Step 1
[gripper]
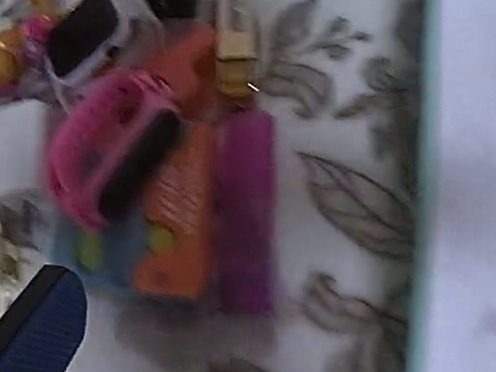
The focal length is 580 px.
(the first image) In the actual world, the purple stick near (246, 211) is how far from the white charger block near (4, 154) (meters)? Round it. 0.11
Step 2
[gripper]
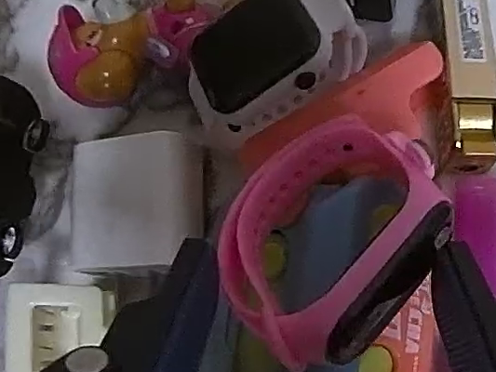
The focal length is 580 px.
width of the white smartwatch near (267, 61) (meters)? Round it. 0.03
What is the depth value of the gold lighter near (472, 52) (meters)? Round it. 0.17
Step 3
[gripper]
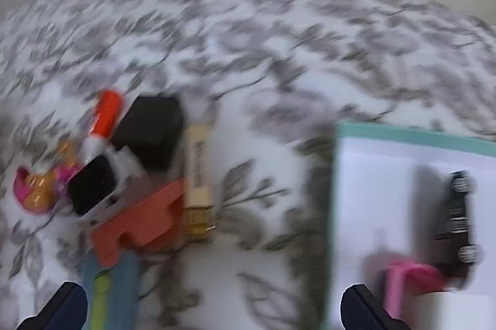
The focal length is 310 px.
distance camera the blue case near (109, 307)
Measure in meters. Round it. 0.16
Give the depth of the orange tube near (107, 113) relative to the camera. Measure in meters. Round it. 0.24
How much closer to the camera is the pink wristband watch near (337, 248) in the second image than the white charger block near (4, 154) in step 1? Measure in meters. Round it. 0.08
